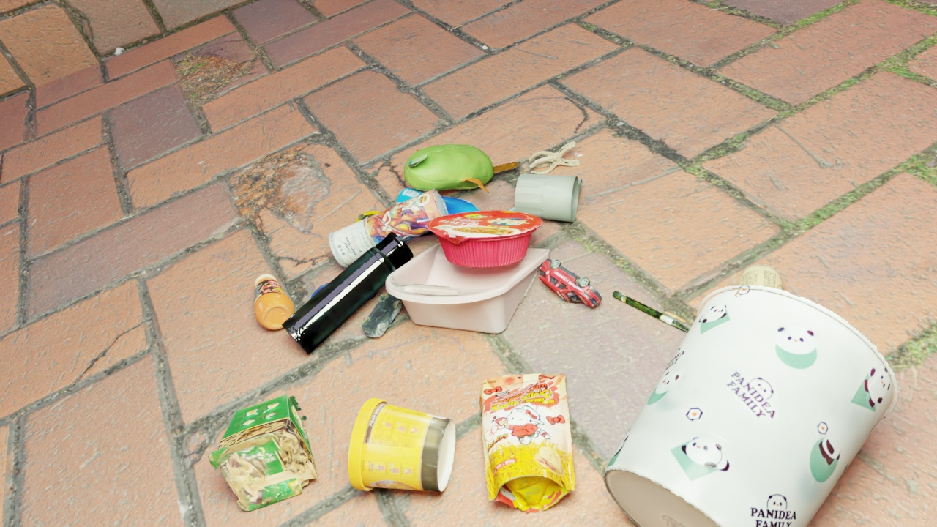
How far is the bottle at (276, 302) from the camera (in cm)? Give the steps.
Endpoints: (271, 274), (271, 330)
Actual size ≈ 10.1 cm
Size in pixels = 330 - 274 = 56 px
Focal length ≈ 670 px
Distance = focal length × actual size / size in pixels = 670 × 10.1 / 56 = 120.8 cm
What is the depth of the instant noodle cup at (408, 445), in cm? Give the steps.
Endpoints: (349, 445), (455, 445)
Actual size ≈ 13.9 cm
Size in pixels = 455 - 349 = 106 px
Distance = focal length × actual size / size in pixels = 670 × 13.9 / 106 = 87.9 cm
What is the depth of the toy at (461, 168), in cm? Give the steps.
Endpoints: (403, 166), (515, 167)
Actual size ≈ 22.1 cm
Size in pixels = √((515 - 403)² + (167 - 166)²) = 112 px
Distance = focal length × actual size / size in pixels = 670 × 22.1 / 112 = 132.2 cm
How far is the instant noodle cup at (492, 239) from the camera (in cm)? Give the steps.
Endpoints: (427, 224), (541, 224)
Actual size ≈ 19.0 cm
Size in pixels = 541 - 427 = 114 px
Distance = focal length × actual size / size in pixels = 670 × 19.0 / 114 = 111.7 cm
